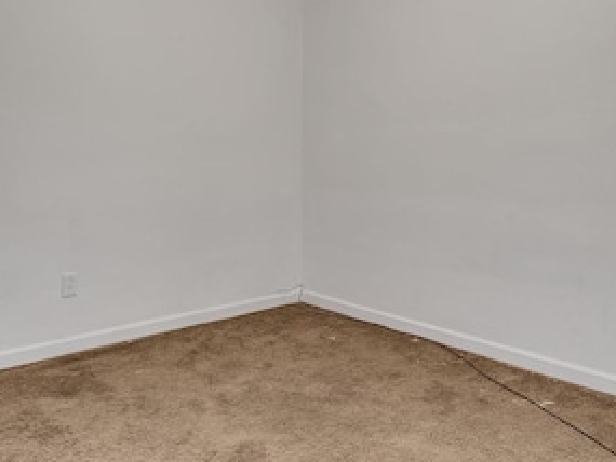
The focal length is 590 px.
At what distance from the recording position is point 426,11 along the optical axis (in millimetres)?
3277

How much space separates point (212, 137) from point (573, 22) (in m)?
2.24

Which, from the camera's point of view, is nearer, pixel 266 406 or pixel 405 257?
pixel 266 406

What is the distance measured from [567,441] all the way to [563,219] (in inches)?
40.8

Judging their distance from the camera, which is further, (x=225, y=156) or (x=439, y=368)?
(x=225, y=156)

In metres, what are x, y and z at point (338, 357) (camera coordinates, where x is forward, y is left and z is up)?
(3.22, -0.17, -0.66)

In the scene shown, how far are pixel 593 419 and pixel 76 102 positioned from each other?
2.96m

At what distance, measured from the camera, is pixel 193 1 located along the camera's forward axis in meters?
3.61

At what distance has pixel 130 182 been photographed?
11.4 feet

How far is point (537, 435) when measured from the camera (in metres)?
2.31

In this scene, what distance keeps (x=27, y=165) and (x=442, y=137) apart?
224 centimetres

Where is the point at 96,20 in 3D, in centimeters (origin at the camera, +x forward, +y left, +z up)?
(323, 117, 119)

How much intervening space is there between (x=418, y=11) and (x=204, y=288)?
2.17 meters

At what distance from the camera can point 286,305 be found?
4240 millimetres

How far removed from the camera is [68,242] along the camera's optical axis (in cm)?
328

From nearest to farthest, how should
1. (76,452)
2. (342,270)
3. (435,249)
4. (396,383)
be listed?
(76,452), (396,383), (435,249), (342,270)

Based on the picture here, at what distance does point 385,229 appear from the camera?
369cm

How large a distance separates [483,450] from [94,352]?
2124 mm

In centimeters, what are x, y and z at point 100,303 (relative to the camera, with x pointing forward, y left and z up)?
(342, 116, -39)

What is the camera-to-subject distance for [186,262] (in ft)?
12.3

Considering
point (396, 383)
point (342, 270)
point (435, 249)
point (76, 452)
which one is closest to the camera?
point (76, 452)

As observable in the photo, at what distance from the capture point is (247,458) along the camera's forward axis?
7.21ft

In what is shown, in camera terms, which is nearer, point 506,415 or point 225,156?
point 506,415
